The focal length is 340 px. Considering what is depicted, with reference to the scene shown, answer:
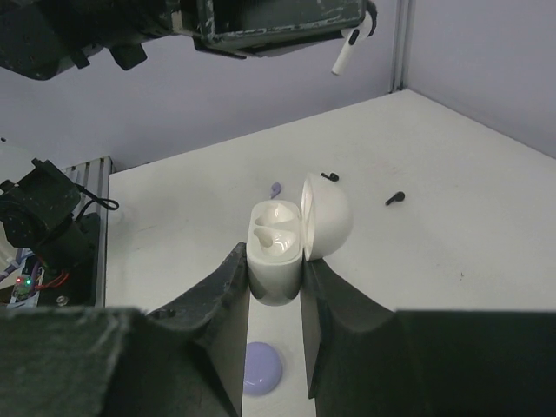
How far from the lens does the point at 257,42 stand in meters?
0.188

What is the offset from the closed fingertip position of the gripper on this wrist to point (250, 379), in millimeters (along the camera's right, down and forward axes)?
(-26, 142, 169)

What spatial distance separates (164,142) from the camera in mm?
760

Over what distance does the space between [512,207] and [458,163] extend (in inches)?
4.76

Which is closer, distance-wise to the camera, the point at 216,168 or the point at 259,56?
the point at 259,56

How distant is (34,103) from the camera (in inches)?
24.71

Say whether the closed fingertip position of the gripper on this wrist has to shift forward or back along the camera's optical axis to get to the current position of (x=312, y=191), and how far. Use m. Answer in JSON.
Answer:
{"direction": "back", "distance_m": 0.028}

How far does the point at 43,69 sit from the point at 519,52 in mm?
672

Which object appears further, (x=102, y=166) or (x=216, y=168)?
(x=102, y=166)

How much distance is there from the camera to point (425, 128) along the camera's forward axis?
65.7cm

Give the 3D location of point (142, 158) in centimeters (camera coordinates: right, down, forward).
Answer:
(-31.1, -11.9, 76.4)

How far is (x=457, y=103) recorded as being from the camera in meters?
0.710

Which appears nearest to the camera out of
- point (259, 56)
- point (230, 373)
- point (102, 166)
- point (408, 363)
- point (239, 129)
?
point (408, 363)

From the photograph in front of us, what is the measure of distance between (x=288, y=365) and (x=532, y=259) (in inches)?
12.33

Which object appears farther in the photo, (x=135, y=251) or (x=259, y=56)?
(x=135, y=251)

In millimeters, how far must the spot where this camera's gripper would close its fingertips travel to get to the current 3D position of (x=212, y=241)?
351

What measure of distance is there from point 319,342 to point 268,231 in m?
0.054

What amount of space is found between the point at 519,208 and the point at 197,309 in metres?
0.521

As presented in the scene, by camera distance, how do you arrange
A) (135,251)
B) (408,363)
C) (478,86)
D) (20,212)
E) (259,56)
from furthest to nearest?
(478,86)
(135,251)
(20,212)
(259,56)
(408,363)

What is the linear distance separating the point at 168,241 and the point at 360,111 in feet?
1.629

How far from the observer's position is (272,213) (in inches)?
5.31

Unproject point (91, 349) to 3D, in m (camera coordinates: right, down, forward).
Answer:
(-0.018, 0.013, 0.031)

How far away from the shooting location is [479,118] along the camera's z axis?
2.190 feet

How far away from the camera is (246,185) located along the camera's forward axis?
58.2 cm

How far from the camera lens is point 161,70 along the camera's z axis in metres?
0.671

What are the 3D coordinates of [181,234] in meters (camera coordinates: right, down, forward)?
(-0.147, 0.035, 0.505)

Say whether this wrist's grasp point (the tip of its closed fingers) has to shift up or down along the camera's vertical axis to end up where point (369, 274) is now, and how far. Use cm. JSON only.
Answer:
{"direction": "down", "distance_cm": 5.9}
